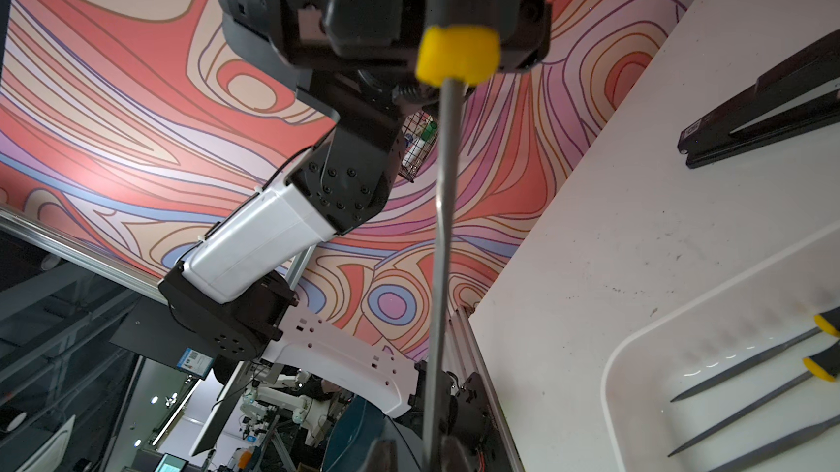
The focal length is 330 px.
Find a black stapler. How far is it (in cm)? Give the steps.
Pixel: (793, 89)
Endpoints: (779, 63), (802, 132)
Size in pixels = √((802 - 779)² + (132 - 63)²) = 73 px
Actual size ≈ 6.5 cm
Depth = focal length × actual size / size in pixels = 330 × 6.5 / 73 = 29.4 cm
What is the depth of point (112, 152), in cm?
61.9
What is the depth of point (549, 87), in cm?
63.0
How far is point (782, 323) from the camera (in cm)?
26.0
